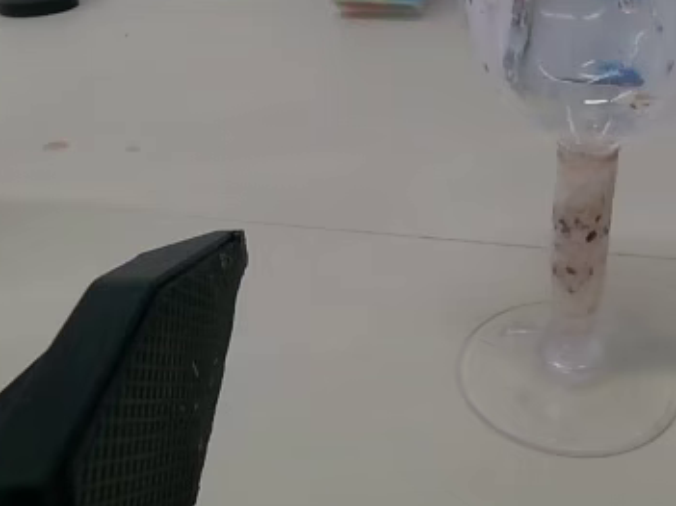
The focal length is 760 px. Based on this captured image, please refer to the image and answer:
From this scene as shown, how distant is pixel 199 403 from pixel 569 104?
0.13m

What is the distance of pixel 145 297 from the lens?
0.08 metres

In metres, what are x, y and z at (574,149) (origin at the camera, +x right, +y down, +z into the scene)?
(0.065, -0.029, 0.203)

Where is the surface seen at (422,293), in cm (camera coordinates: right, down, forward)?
(3.1, 1.5, 28.0)

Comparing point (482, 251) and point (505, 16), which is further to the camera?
point (482, 251)

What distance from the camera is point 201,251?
3.62 inches

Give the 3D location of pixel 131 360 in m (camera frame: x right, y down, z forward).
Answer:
(-0.018, 0.009, 0.071)

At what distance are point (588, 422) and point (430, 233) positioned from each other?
116 mm

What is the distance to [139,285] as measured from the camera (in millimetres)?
79

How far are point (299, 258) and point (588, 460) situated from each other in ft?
0.46

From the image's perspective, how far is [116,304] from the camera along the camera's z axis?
7.7 centimetres

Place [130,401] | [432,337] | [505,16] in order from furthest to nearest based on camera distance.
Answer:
[432,337] > [505,16] > [130,401]

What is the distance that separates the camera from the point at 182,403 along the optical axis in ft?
0.27

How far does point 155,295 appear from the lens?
0.257 ft

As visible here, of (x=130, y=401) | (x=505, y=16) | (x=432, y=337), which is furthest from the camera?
(x=432, y=337)

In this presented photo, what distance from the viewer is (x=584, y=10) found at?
167mm

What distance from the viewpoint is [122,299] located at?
0.254ft

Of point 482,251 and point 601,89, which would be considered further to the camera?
point 482,251

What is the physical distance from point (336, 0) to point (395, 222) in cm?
31.6

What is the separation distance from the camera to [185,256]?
9.0cm

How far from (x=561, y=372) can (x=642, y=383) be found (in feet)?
0.08
